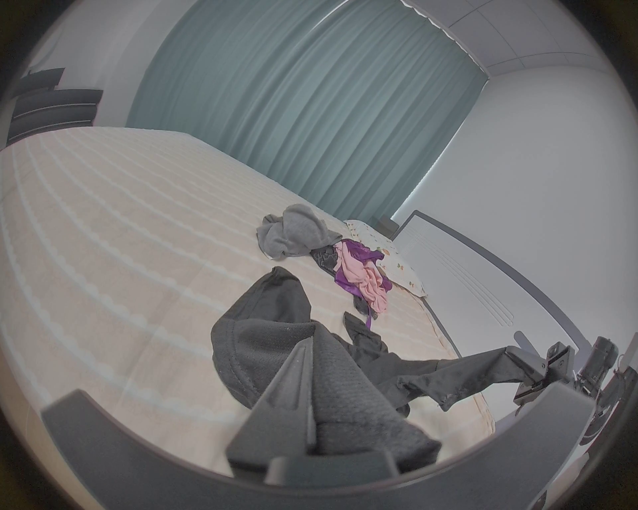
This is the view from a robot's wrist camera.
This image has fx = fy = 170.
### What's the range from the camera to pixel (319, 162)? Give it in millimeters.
It's 1457 millimeters away.

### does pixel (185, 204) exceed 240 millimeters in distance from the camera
yes

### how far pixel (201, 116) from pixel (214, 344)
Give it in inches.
Looks like 80.1 inches.

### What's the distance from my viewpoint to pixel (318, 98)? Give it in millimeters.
Approximately 1167 millimeters.

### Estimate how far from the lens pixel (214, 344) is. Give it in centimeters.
It's about 17.9 centimeters away.

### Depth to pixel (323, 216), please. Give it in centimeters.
Around 113.4 centimeters.

